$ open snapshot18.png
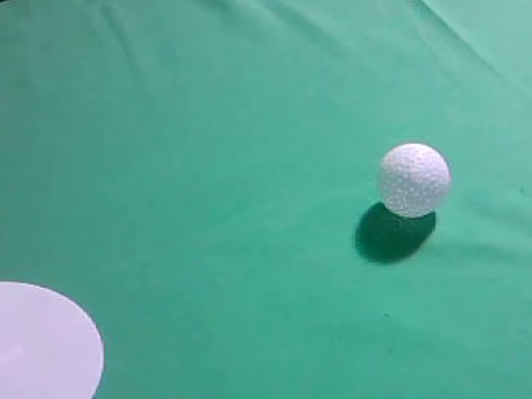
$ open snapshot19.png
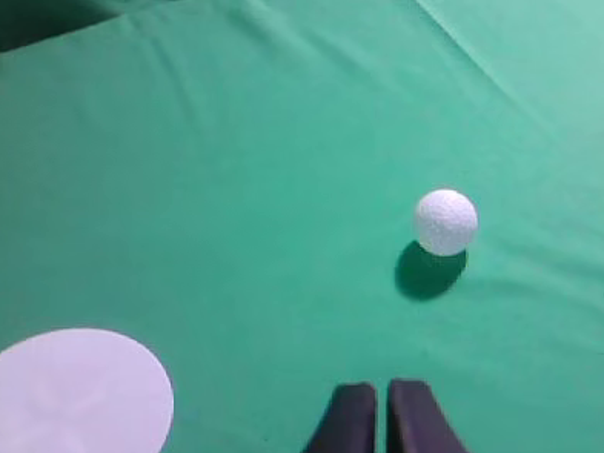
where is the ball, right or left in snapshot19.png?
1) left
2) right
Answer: 2)
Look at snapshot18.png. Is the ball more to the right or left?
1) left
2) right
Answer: 2)
